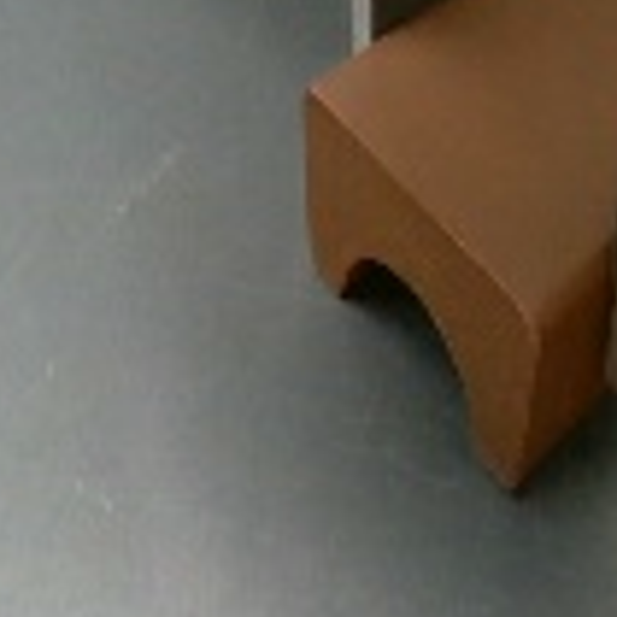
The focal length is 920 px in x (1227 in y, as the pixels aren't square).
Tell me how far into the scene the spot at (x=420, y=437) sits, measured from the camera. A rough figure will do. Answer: 14 centimeters
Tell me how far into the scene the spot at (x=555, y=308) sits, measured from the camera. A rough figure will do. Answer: 12 centimeters
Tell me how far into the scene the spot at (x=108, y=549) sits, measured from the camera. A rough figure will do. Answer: 13 centimeters
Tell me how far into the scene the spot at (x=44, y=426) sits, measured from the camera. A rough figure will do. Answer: 14 centimeters
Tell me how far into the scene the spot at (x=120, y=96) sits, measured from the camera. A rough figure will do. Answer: 18 centimeters
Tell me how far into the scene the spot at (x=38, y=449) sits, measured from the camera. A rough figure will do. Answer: 14 centimeters
